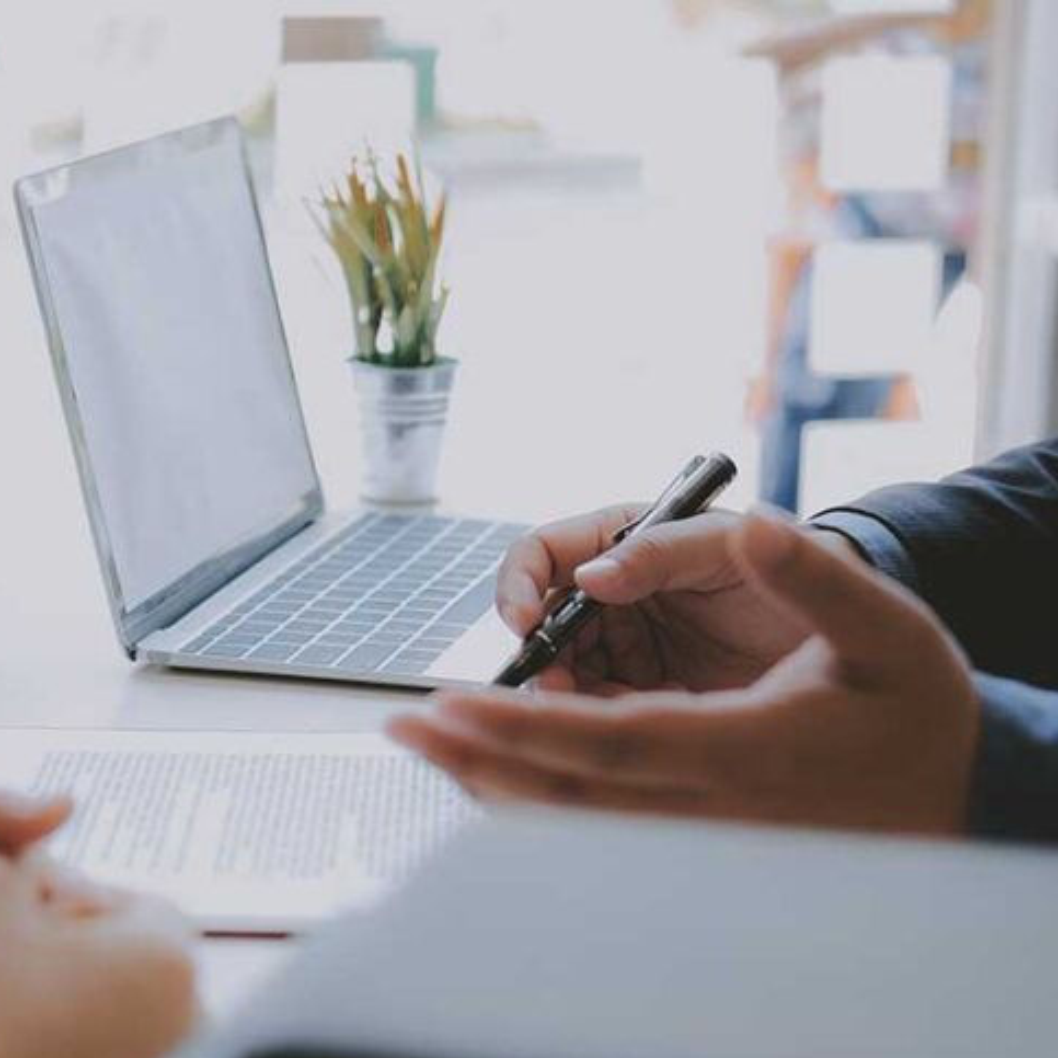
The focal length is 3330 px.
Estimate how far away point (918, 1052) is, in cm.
73.7
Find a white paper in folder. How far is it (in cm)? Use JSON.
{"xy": [191, 813], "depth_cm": 120.5}
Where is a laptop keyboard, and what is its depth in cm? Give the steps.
Location: (371, 599)
Edges: (187, 653), (522, 533)
Size in the image = √((522 - 187)² + (653 - 533)²) = 356 px
True size ≈ 16.3 cm
Depth = focal length · true size / size in the image = 3330 · 16.3 / 356 = 152.5 cm
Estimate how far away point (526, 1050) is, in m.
0.739
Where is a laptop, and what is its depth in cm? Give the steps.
Location: (226, 443)
Edges: (66, 169), (375, 684)
Size in the image = √((375 - 66)² + (684 - 169)²) = 601 px
True size ≈ 27.4 cm
Depth = focal length · true size / size in the image = 3330 · 27.4 / 601 = 151.8 cm
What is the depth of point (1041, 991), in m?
0.753
